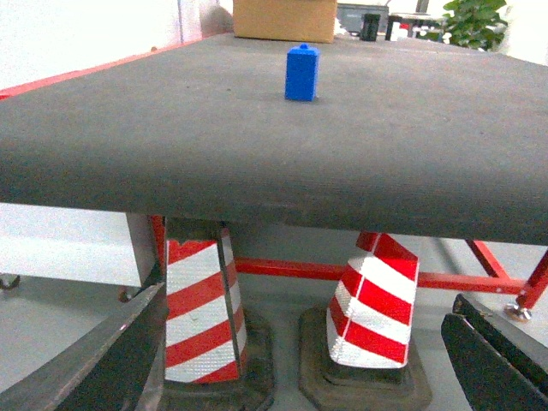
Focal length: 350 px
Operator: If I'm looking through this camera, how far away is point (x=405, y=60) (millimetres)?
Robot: Roughly 1120mm.
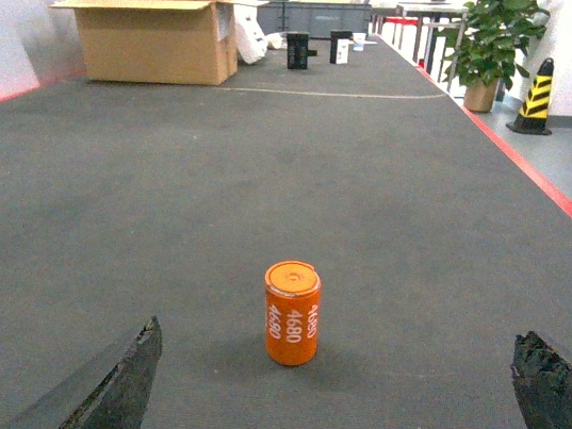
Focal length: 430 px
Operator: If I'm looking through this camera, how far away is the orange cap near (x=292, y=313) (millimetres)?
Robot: Roughly 334mm.
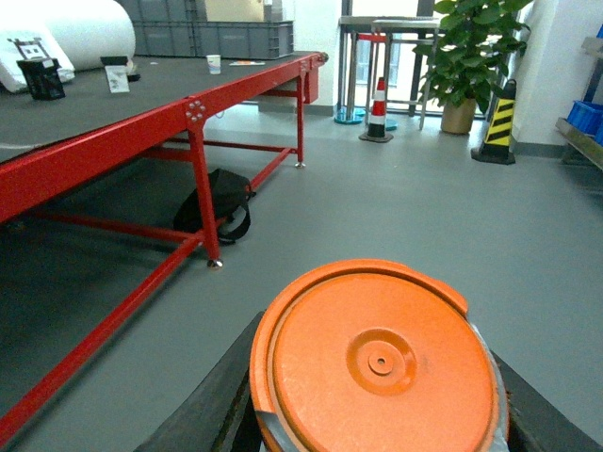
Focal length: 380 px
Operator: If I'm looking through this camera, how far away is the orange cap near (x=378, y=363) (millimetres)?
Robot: Roughly 65mm.
